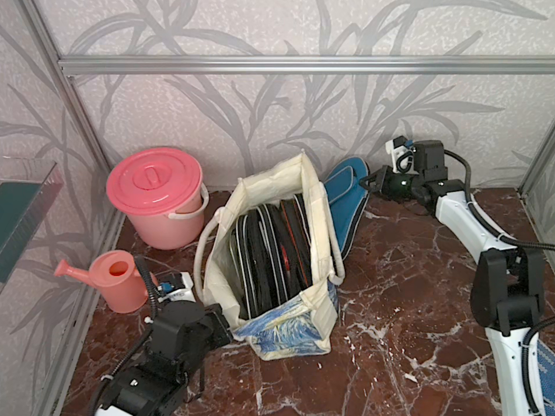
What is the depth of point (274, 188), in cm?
93.5
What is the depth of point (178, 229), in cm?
104.5
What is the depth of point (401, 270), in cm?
106.2
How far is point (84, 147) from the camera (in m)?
1.11
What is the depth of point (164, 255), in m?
1.09
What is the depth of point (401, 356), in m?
0.92
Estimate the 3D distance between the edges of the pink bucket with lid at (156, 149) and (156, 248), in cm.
24.6
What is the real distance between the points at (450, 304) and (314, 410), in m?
0.40
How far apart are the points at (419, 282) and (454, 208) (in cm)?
31.8
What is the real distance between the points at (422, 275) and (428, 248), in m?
0.09
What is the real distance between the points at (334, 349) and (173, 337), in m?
0.45
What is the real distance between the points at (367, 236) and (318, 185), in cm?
32.1
